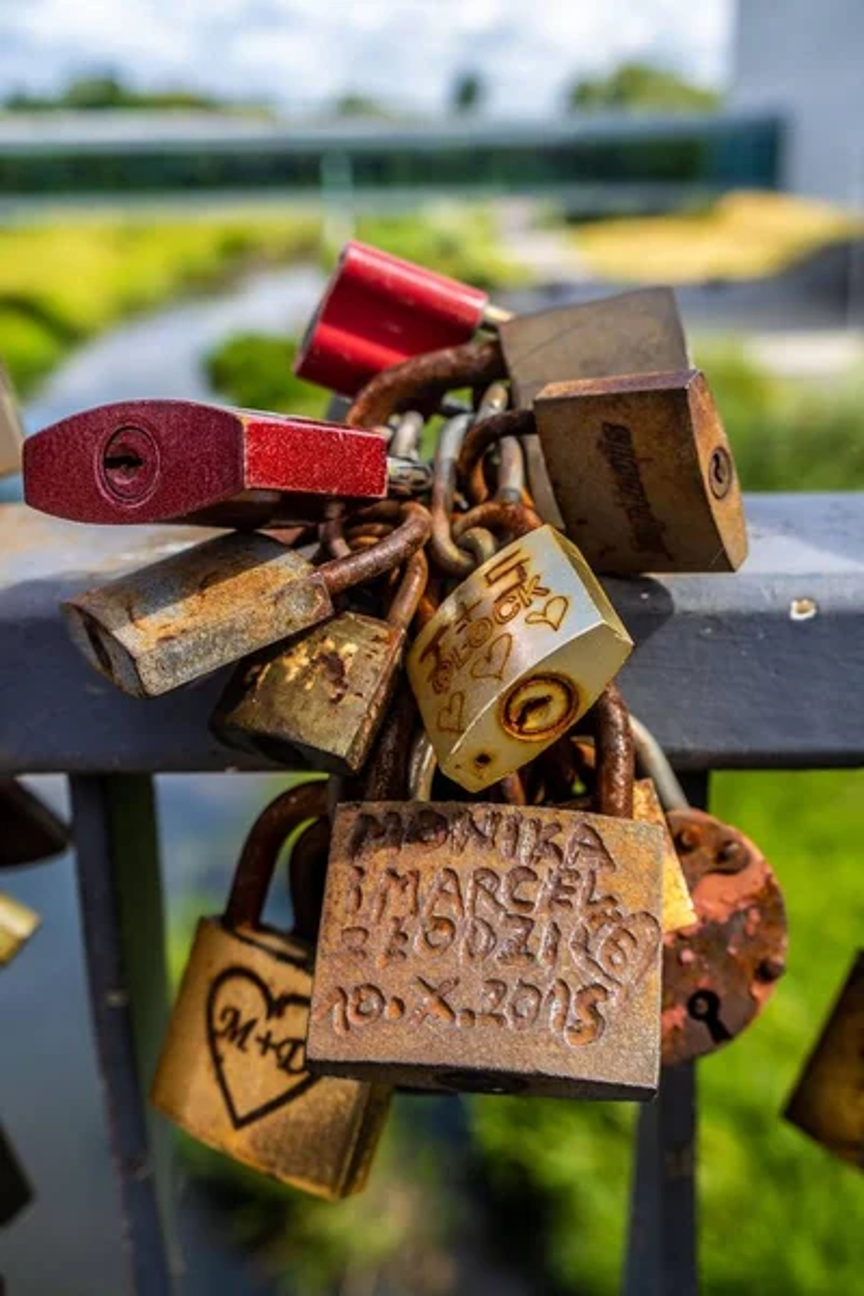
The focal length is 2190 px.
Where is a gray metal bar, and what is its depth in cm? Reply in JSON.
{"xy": [128, 996], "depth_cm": 41.9}
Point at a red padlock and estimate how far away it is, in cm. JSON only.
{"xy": [197, 465], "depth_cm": 32.6}
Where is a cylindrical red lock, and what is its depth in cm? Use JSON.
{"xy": [383, 318], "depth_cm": 42.3}
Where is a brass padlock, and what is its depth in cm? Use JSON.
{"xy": [264, 1037], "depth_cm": 39.5}
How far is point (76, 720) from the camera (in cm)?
38.9
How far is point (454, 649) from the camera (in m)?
0.342
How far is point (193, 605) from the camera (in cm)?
34.3
